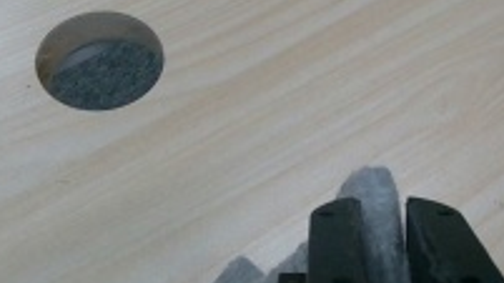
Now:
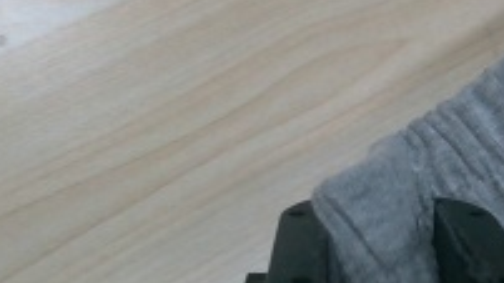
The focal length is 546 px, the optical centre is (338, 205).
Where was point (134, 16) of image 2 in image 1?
out of view
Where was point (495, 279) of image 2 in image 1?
on the gripper
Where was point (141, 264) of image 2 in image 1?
out of view
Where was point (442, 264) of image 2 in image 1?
on the gripper
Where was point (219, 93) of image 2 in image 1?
out of view
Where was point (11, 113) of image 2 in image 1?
out of view
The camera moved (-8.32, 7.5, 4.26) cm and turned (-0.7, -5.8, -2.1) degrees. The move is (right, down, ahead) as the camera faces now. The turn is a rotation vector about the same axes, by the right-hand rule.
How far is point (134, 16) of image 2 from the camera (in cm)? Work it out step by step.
Same point in image 1: out of view, so can't triangulate
Depth by eye ≈ 15.1 cm
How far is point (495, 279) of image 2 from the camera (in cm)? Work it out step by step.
Same point in image 1: it moves with the camera, so can't triangulate
Depth by eye ≈ 7.5 cm
